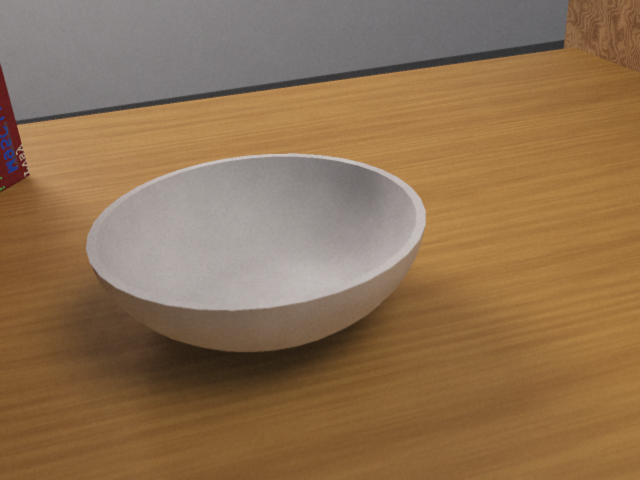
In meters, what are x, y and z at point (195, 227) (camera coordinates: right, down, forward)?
(-0.048, -0.005, 0.282)

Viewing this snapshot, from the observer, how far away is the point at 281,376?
0.728 ft

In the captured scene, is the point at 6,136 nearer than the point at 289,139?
Yes

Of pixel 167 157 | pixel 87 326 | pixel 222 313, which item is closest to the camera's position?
pixel 222 313

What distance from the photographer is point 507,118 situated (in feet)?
1.345

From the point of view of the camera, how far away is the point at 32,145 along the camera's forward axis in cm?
41.5

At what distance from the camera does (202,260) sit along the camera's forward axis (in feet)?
0.903

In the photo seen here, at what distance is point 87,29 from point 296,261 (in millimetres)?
3357

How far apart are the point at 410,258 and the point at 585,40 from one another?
1.214 ft

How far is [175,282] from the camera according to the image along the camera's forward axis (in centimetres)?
26.2

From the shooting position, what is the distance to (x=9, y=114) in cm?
35.6

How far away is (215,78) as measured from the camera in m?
3.598

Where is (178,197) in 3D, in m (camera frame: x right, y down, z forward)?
(-0.054, -0.016, 0.280)

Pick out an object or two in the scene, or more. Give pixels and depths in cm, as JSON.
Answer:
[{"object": "bowl", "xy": [258, 249], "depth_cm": 28.3}]

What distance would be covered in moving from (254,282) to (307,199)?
0.146 ft

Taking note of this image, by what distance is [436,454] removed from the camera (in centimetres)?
19.0

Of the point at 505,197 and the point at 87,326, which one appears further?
the point at 505,197

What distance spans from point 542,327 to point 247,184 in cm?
12.5
